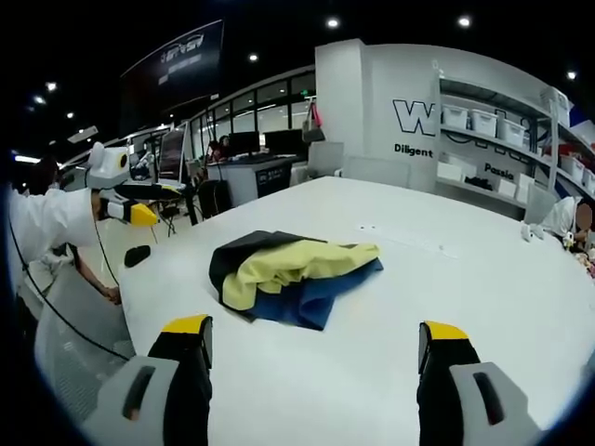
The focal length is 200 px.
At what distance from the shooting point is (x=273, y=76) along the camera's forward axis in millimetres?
3182

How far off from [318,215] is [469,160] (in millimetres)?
2441

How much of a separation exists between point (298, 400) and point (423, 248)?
42.2 centimetres

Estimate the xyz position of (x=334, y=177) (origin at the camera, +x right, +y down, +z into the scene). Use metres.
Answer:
(0.160, -0.334, 1.183)

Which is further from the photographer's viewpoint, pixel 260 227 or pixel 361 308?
pixel 260 227

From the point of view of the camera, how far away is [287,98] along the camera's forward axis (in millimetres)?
3323

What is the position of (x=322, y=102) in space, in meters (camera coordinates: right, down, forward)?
(0.189, -1.803, 2.313)

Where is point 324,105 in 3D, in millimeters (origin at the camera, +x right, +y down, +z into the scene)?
(226, -1750, 2312)

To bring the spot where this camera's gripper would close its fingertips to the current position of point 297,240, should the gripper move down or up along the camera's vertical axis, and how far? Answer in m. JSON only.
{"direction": "up", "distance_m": 0.042}

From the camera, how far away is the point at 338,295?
1.037 ft

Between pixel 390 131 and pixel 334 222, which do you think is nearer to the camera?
pixel 334 222

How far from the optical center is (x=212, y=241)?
49.6 cm

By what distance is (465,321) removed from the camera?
0.219m

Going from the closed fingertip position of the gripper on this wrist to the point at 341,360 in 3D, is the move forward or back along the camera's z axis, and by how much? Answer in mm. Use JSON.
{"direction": "forward", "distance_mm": 78}

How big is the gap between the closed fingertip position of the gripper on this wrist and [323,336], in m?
0.146

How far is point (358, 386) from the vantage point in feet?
0.553

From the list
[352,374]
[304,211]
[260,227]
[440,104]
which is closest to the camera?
[352,374]

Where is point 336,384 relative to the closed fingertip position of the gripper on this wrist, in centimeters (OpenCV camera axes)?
(2.1, 12.2, 4.8)

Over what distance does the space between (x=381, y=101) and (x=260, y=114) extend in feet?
9.303

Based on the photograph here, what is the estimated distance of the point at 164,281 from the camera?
1.105ft

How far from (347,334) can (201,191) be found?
8.902 feet

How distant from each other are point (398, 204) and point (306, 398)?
0.715 m

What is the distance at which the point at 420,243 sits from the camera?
0.445 metres

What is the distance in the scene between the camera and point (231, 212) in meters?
0.690

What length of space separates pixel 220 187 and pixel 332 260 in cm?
247.1

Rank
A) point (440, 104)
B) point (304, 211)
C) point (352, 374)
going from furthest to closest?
1. point (440, 104)
2. point (304, 211)
3. point (352, 374)
